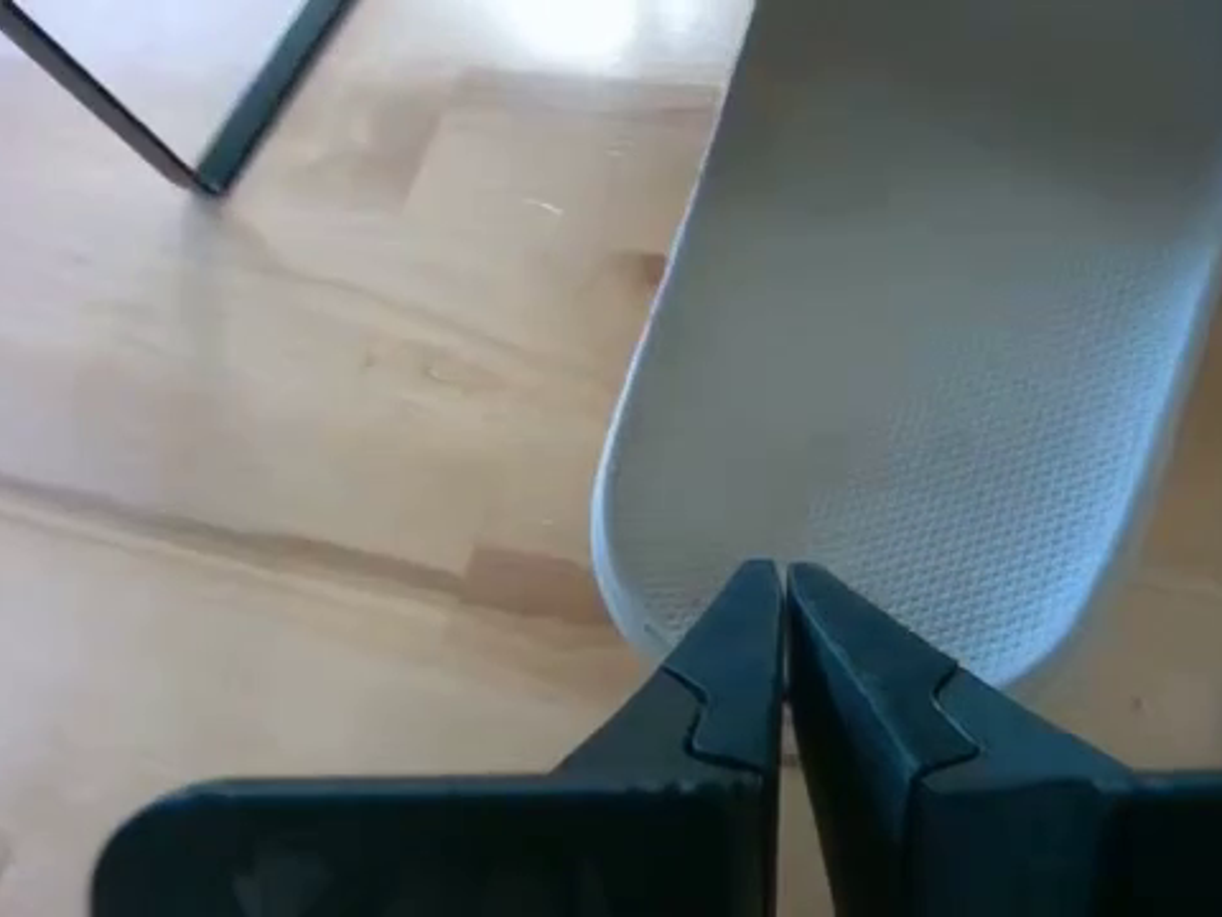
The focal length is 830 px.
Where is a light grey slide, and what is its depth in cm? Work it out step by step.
Pixel: (989, 156)
Endpoints: (689, 217), (1185, 389)
Size in pixels = √((1185 − 689)² + (389 − 217)²) = 525 px
True size ≈ 8.6 cm
Depth = focal length × true size ÷ size in pixels = 830 × 8.6 ÷ 525 = 13.6 cm
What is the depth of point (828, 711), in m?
0.08
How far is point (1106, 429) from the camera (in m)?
0.12
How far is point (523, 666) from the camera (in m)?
0.14
